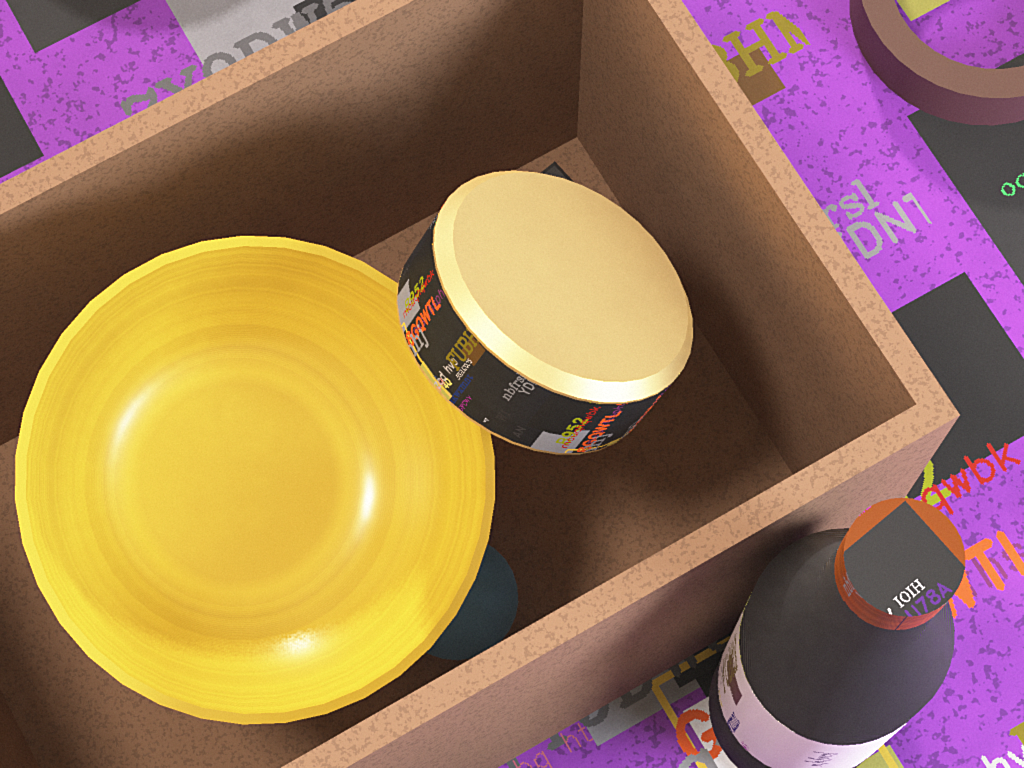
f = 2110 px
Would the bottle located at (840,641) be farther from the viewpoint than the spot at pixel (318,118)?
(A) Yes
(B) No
B
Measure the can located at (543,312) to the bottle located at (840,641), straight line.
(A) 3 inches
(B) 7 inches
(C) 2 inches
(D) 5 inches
D
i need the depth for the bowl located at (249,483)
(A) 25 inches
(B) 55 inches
A
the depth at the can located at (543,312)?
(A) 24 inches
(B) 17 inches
A
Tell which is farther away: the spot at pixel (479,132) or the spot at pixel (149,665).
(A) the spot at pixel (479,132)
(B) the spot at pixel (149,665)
A
